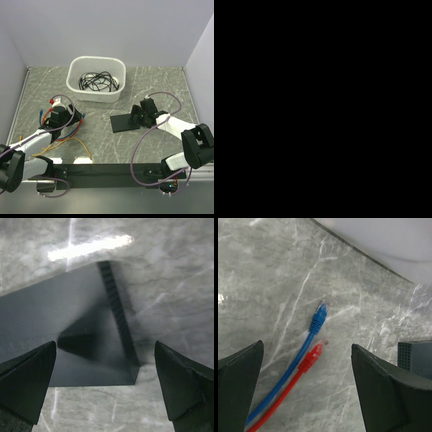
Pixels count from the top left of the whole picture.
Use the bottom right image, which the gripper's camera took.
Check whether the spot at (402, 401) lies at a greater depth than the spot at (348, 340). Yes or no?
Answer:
No
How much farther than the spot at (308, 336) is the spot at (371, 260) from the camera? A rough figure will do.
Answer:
59 mm
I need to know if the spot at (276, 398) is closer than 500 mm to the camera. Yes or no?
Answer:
Yes
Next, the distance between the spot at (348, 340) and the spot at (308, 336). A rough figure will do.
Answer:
64 mm
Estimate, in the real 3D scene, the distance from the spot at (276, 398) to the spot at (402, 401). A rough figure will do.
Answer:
155 mm
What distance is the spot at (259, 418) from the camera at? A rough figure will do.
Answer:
178 mm
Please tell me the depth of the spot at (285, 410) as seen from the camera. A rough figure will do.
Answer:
194 mm
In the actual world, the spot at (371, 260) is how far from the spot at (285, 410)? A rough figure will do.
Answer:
235 mm
